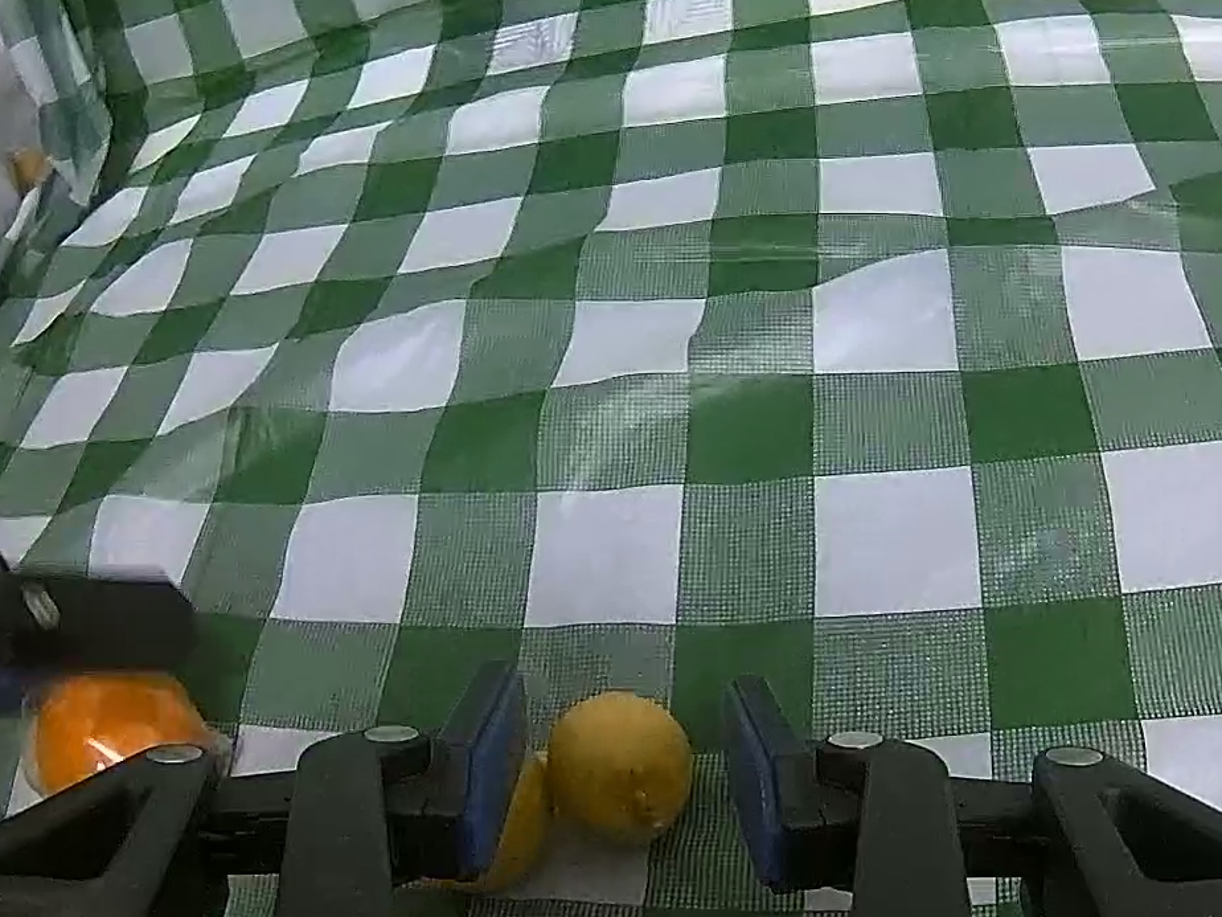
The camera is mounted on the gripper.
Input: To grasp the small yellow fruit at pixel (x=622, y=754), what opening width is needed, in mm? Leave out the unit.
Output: 26
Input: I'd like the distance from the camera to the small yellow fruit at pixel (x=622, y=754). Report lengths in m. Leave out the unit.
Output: 0.16
